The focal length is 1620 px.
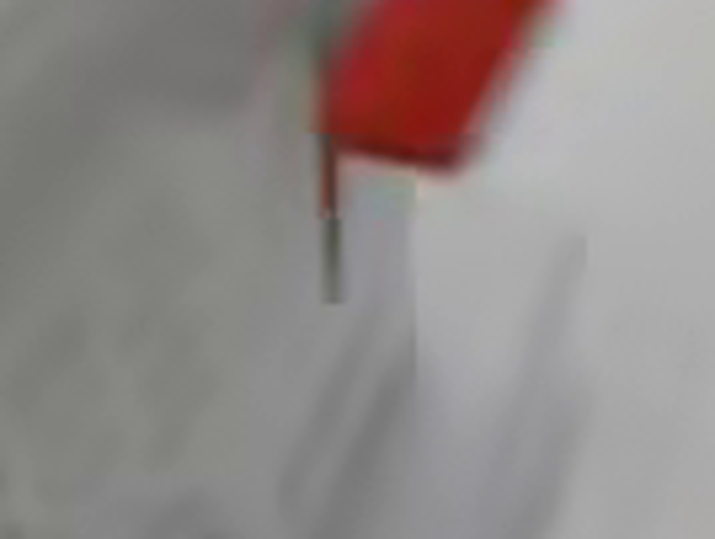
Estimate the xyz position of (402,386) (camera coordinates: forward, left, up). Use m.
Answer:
(0.304, -0.008, -0.022)

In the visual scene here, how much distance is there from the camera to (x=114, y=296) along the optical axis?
18.2cm

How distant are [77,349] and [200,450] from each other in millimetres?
46

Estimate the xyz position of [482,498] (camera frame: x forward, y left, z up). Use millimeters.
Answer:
(360, -28, -51)

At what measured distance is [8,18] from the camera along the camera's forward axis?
15.1 cm

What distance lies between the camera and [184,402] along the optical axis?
0.210m

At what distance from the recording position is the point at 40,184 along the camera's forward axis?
0.160m

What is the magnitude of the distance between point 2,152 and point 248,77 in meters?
0.047

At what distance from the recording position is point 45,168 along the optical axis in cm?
16.0

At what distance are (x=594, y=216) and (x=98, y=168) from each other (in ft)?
0.830

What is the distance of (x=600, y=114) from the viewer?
1.399 feet

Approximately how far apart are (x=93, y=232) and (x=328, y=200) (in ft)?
0.212

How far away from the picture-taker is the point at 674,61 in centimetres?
43.6

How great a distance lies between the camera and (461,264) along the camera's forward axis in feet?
1.091

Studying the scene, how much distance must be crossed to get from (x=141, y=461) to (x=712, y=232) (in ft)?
0.763

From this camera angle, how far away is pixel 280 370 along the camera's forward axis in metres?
0.240

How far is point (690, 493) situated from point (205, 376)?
18.0cm

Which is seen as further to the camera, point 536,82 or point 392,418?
point 536,82

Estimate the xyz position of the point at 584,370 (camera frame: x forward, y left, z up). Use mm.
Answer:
(382, -53, -24)
